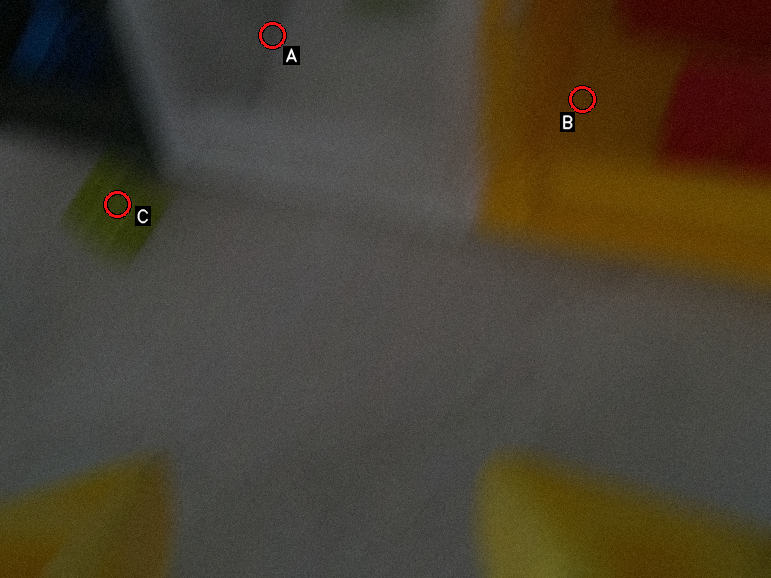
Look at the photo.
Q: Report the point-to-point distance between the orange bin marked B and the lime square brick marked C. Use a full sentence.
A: The Euclidean distance from the orange bin marked B to the lime square brick marked C measures 0.181 m.
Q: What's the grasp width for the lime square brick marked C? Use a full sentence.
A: The breadth of the lime square brick marked C is about 0.036 m.
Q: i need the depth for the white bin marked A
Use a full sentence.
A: The z-distance from the camera to the white bin marked A is 0.269 m.
